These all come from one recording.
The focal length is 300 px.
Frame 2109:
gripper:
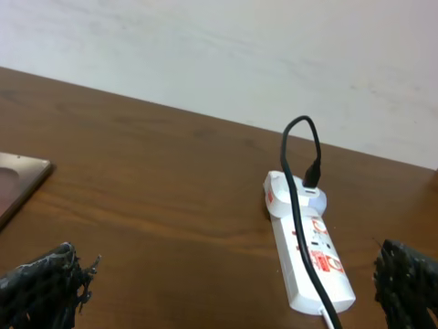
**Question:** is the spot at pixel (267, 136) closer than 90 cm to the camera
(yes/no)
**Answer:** yes

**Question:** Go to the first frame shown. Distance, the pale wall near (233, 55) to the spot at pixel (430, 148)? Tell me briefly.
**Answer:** Straight line: 48.8 cm.

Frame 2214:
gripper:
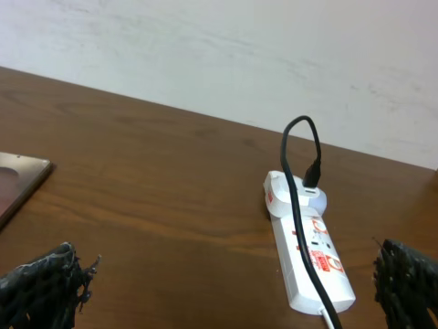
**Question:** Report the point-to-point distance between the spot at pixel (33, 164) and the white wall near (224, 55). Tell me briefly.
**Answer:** About 37.3 cm apart.

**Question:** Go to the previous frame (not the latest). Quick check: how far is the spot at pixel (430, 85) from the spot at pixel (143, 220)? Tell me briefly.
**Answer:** About 60.7 cm.

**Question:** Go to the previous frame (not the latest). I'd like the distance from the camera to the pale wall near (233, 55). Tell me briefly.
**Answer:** Looks like 55.7 cm.

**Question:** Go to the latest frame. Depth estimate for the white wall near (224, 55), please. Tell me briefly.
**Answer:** Close to 55.8 cm.

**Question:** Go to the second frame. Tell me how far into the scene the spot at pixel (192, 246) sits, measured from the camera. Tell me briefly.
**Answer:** The depth is 31.1 cm.

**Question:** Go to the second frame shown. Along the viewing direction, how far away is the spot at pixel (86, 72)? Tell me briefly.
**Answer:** Around 57.9 cm.

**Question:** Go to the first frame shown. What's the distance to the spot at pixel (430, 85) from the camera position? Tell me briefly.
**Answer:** 58.2 cm.

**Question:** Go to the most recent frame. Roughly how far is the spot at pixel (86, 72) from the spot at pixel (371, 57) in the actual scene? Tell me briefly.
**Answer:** Around 54.8 cm, point to point.

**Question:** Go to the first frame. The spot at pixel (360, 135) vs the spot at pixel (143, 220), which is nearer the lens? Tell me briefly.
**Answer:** Pretty sure it's the spot at pixel (143, 220).

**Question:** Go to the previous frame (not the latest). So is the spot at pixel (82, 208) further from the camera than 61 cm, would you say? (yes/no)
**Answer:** no

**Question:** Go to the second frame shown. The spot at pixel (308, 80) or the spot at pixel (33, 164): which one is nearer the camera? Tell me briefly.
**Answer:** Going with the spot at pixel (33, 164).

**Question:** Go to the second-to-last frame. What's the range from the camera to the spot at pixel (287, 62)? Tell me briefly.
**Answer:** The depth is 56.3 cm.

